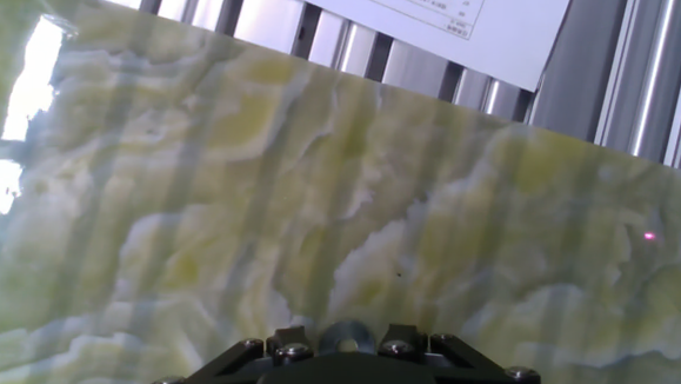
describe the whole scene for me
A glossy sheet with a mottled yellow-green and white pattern fills most of the view, with a bright glare at the left and a small pink light spot at the right. Behind it is a ribbed silvery metal surface with a white printed paper lying on it. Black gripper parts show at the bottom edge.
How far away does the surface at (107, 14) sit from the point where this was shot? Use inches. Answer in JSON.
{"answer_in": 10.6}
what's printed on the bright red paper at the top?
the paper is white, not red
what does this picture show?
A shiny, marbled yellow-green sheet over a ribbed metal surface, with a printed white paper at the top and a black gripper at the bottom.
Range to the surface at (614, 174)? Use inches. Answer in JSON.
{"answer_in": 10.7}
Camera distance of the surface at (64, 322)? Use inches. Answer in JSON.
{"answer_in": 10.4}
